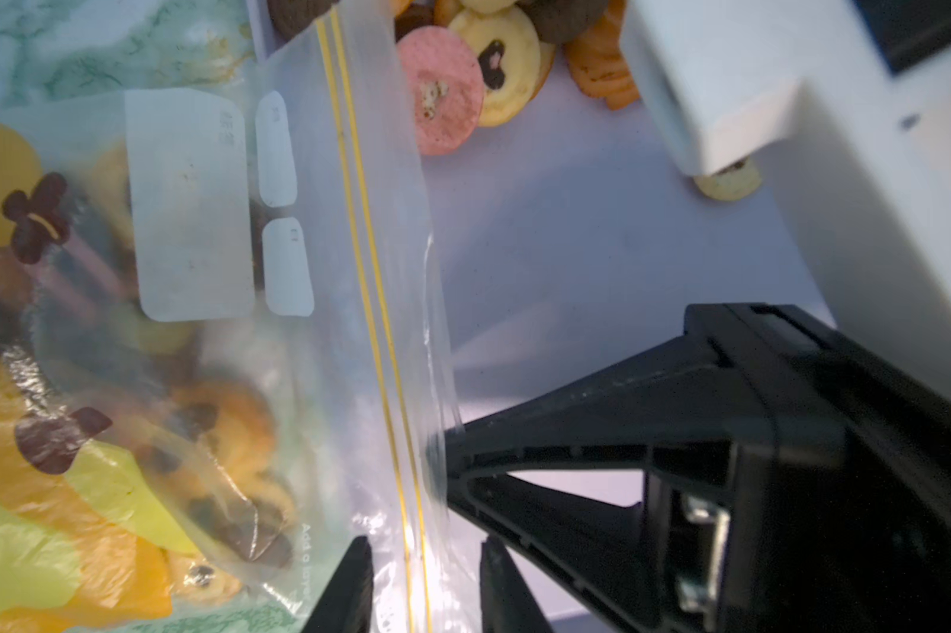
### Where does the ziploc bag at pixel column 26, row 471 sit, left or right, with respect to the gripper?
Left

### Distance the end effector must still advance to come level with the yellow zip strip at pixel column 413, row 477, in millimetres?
19 mm

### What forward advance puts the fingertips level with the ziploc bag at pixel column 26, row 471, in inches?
0.9 in

